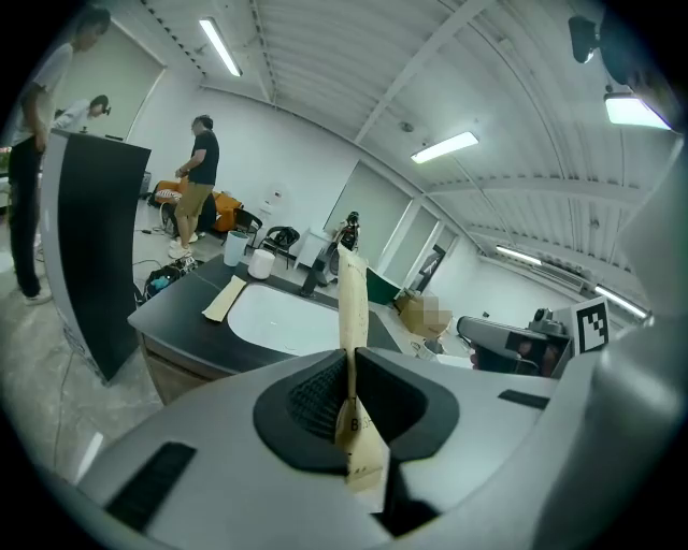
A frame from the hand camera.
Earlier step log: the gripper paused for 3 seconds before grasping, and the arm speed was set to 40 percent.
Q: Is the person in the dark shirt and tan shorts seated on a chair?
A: No, that person is standing.
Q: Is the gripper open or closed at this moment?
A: The gripper is closed on a thin beige item.
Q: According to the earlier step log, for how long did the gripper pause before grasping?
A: 3 seconds
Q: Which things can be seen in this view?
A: The view includes a white sink in a dark countertop, a faucet, two cups, beige packets, several people, a tall dark panel, chairs, ceiling lights and a black-and-white marker.
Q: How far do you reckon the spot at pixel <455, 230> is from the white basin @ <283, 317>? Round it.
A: Straight line: 4.9 m.
